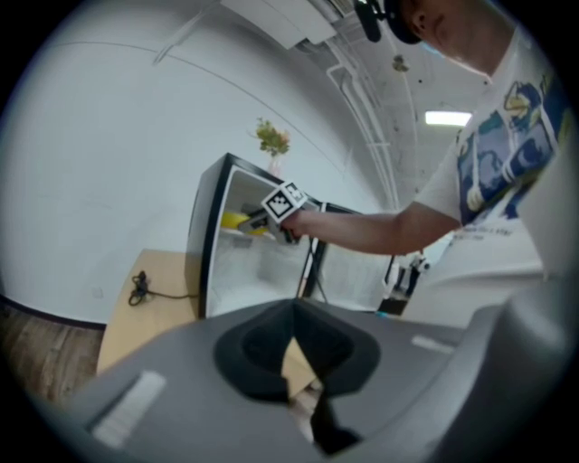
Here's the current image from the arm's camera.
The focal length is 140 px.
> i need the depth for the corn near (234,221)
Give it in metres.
About 0.38 m from the camera.
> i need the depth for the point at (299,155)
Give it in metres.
About 1.36 m from the camera.
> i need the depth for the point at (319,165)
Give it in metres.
About 1.63 m from the camera.
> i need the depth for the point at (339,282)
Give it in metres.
About 0.55 m from the camera.
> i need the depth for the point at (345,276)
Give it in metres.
About 0.55 m from the camera.
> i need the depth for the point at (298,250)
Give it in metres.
About 0.58 m from the camera.
